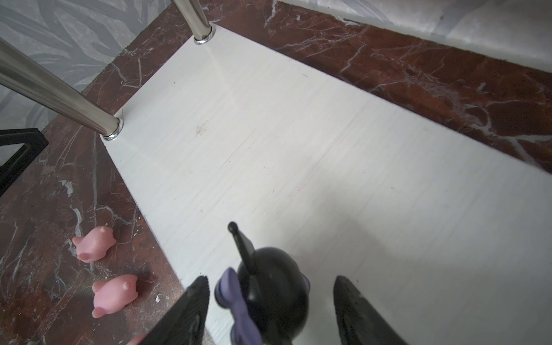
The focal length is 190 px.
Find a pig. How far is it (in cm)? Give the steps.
Position in the image: (116, 292)
Edge pixels: (110, 280), (118, 310)
Apparent size = sqrt((118 - 110)^2 + (310 - 280)^2) = 31 px
True size: about 3.1 cm
Depth = focal length * true size / apparent size = 190 * 3.1 / 31 = 19.0 cm
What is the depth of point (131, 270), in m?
0.237
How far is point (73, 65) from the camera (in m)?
0.471
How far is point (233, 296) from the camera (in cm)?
7.3
